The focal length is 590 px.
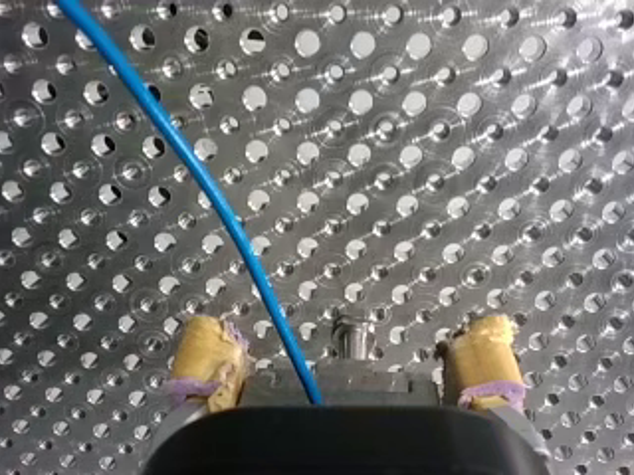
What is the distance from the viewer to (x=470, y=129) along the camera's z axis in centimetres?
22.4

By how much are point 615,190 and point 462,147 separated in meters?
0.062

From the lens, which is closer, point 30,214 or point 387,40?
point 387,40

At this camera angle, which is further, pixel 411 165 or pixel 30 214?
pixel 30 214

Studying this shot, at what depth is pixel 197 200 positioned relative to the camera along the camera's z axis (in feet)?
0.798

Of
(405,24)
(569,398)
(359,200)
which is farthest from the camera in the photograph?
(569,398)

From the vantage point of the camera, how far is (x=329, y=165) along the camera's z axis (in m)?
0.233

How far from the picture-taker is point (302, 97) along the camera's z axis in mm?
225

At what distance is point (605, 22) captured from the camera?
20.7 cm

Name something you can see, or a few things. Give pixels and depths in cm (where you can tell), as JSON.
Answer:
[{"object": "small metal stud", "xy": [353, 335], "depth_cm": 25.0}, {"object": "blue cable", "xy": [214, 198]}]

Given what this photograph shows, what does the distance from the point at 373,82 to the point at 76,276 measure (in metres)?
0.150

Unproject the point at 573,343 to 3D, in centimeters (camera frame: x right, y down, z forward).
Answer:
(11.1, 4.6, 25.3)

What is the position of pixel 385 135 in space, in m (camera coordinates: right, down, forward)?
(0.026, -0.039, 0.227)

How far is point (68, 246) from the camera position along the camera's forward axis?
0.256 m

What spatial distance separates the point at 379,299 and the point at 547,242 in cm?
7.2

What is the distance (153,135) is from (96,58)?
3.3 centimetres

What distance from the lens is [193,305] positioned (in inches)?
10.35

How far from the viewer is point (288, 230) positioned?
245 millimetres
